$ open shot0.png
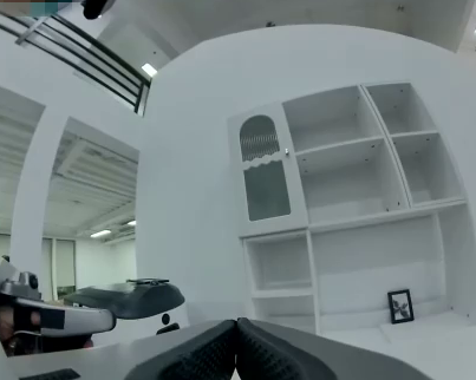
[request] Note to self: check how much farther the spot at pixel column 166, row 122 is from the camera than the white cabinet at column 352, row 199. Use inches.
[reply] 36.5
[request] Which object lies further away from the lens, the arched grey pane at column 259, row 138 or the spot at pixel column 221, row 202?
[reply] spot at pixel column 221, row 202
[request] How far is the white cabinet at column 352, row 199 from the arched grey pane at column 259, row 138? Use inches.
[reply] 23.0
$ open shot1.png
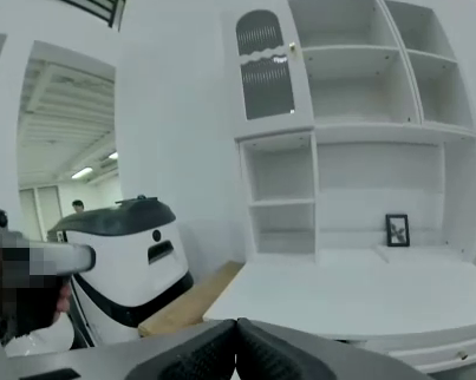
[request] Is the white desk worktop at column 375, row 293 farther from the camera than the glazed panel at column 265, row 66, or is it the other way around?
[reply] glazed panel
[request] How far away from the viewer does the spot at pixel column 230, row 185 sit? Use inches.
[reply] 41.1
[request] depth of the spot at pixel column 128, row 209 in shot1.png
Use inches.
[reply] 26.8
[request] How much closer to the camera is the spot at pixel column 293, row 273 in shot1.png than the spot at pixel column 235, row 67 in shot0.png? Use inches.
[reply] 39.4
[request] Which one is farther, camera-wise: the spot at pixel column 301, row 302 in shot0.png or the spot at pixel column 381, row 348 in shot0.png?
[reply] spot at pixel column 301, row 302 in shot0.png
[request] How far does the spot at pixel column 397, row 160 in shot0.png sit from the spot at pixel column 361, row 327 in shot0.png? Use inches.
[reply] 32.0
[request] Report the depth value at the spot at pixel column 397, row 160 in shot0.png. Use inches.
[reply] 24.7
